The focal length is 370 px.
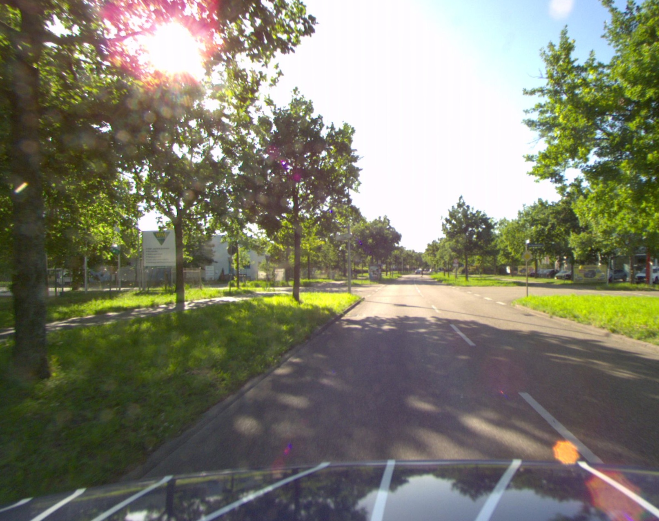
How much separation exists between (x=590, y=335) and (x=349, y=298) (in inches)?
474

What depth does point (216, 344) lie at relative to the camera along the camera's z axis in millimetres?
8170

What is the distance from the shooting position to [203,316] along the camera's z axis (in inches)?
522

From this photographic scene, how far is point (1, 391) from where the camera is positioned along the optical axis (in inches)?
203

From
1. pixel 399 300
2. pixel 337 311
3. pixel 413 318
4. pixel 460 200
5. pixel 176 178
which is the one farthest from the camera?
pixel 460 200

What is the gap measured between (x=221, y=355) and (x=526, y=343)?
6530 mm

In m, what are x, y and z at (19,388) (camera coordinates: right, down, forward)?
(-3.68, 1.57, 5.20)

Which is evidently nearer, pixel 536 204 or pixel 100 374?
pixel 100 374

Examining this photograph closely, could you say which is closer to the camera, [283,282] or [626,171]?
[626,171]

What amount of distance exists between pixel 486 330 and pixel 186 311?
1132cm

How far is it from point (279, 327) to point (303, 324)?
775 mm

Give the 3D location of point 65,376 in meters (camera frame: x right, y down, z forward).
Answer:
(-3.77, 1.71, 6.14)

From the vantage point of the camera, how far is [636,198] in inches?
302

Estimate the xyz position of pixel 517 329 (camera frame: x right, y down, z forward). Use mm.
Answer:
(5412, 1960, 9794)

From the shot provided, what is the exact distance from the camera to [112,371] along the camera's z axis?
6.33 m

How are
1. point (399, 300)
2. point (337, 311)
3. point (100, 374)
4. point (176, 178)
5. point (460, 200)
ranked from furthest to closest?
point (460, 200), point (399, 300), point (337, 311), point (176, 178), point (100, 374)

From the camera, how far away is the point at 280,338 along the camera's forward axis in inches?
351

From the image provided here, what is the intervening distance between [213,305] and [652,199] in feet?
55.8

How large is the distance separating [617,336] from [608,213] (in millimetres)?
3154

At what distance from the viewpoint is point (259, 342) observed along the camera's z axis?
27.9 ft

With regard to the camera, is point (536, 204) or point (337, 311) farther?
point (536, 204)

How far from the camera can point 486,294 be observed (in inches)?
944

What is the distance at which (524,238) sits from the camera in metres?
41.6
